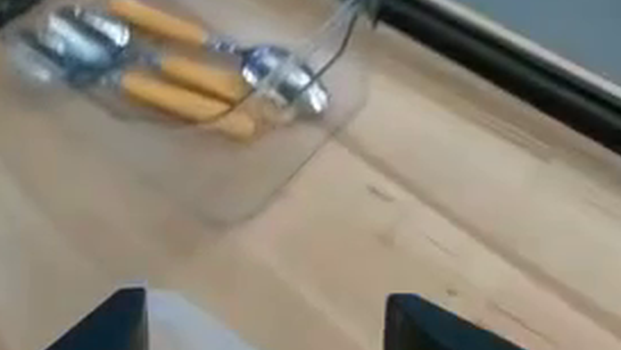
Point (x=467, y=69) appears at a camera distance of 488 millimeters.
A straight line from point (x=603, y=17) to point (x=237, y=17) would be 1432 millimeters long.
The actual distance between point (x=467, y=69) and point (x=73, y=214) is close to 265 millimeters.
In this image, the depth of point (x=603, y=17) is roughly 1757 millimeters.
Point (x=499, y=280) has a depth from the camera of 401 millimeters.
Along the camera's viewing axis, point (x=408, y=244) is 417 millimeters out.
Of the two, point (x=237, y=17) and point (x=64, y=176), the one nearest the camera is point (x=64, y=176).
